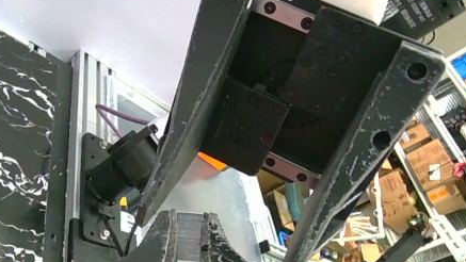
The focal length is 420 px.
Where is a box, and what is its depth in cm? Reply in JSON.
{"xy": [417, 135], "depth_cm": 334.8}
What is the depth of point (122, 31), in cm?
80.8
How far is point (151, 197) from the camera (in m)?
0.181
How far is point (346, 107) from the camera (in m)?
0.205
